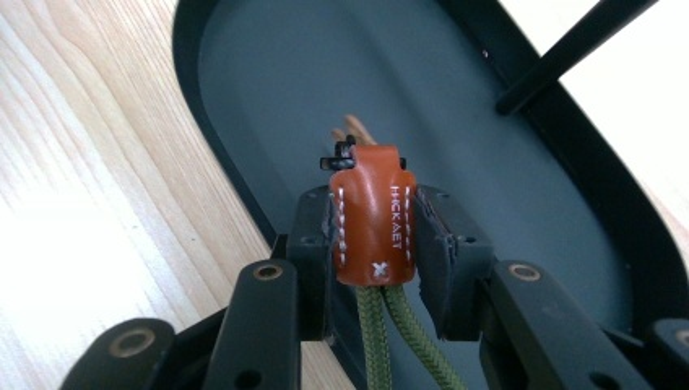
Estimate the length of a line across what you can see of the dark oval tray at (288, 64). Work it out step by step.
True size ≈ 23.1 cm
Edge pixels: (177, 71), (638, 188)
Size in pixels = √((638 - 177)² + (188 - 71)²) = 476 px
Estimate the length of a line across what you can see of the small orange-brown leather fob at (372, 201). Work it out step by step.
True size ≈ 3.8 cm
Edge pixels: (372, 145), (372, 285)
Size in pixels = 285 - 145 = 140 px
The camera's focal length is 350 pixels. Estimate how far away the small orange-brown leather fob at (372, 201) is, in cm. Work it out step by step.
Depth = focal length × true size / size in pixels = 350 × 3.8 / 140 = 9.5 cm
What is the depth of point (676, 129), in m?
0.194
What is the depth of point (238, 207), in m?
0.185
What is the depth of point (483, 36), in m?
0.191
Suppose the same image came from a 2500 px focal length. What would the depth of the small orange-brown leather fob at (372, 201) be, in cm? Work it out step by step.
Depth = focal length × true size / size in pixels = 2500 × 3.8 / 140 = 67.9 cm
